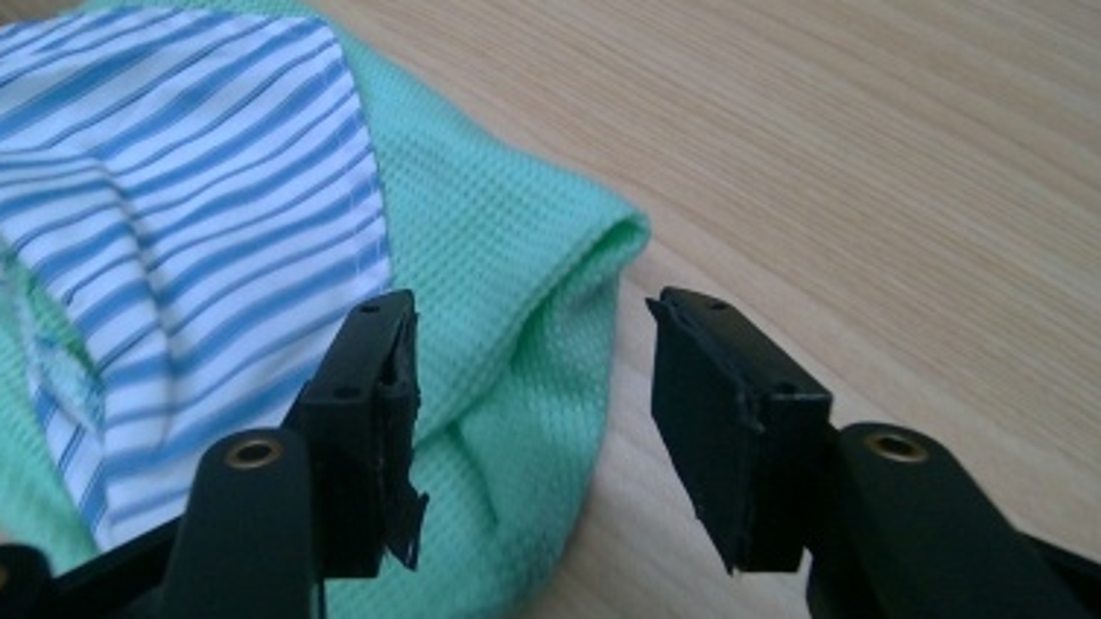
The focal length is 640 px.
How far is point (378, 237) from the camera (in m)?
0.129
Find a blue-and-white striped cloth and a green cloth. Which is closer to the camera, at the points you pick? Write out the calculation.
Blue-and-white striped cloth: at (121, 159), depth ≈ 14.5 cm
Green cloth: at (518, 237), depth ≈ 12.1 cm
Comparison: 12.1 < 14.5
Closer to the camera: green cloth
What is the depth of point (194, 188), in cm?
14.2
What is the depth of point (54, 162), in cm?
13.9
